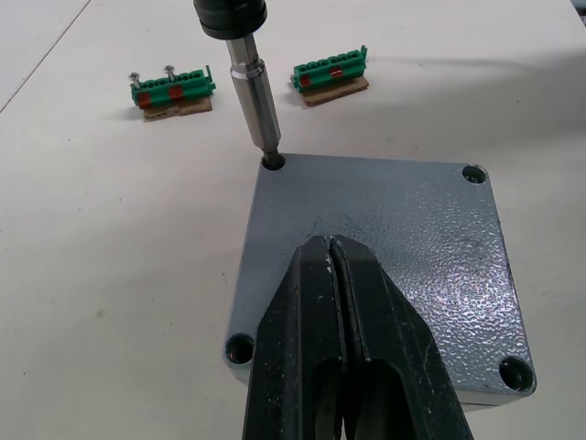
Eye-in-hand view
Query: Compute the depth of the lid located at (385,247) in camera coordinates.
Result: 10.3 cm
Query: What's the depth of pixel (327,290) in this frame?
Result: 7.1 cm
Query: how far apart pixel (416,196) and the lid located at (385,247)
Result: 2.2 cm
